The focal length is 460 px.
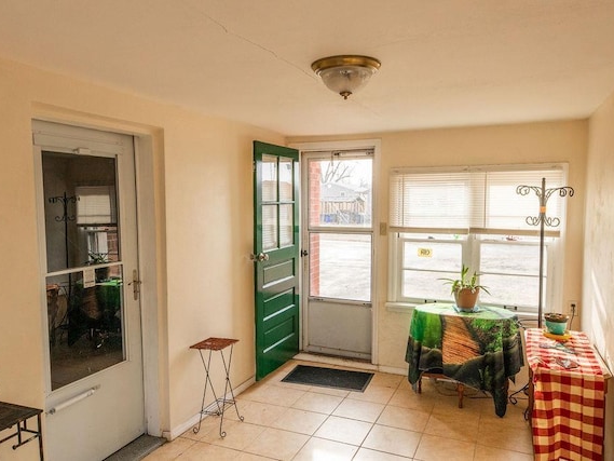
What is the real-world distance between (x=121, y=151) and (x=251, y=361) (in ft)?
7.16

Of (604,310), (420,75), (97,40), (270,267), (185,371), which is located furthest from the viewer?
(270,267)

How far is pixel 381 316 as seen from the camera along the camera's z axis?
177 inches

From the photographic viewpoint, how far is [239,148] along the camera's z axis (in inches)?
154

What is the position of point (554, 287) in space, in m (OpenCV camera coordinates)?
(2.07, 0.48, 3.84)

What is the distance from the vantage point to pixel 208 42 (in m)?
1.87

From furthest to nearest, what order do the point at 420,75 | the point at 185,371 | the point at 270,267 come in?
1. the point at 270,267
2. the point at 185,371
3. the point at 420,75

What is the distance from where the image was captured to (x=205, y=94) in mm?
2813

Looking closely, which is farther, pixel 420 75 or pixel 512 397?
pixel 512 397

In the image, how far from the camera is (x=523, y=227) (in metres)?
3.89

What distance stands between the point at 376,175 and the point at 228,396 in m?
2.40

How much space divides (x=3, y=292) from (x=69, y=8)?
1.34 m

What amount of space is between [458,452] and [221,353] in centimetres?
188

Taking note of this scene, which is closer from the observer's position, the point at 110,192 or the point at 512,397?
the point at 110,192

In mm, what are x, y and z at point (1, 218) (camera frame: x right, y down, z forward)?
(-1395, -54, 2122)

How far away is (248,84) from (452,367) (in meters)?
2.64

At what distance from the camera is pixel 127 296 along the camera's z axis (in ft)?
10.2

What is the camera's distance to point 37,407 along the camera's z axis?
231 centimetres

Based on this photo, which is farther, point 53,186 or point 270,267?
point 270,267

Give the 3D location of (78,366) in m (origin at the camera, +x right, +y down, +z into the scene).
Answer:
(-1.37, 0.81, 2.77)

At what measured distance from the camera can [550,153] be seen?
377 centimetres

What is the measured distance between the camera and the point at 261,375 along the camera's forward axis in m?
4.20

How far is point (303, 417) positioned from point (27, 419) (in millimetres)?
2002
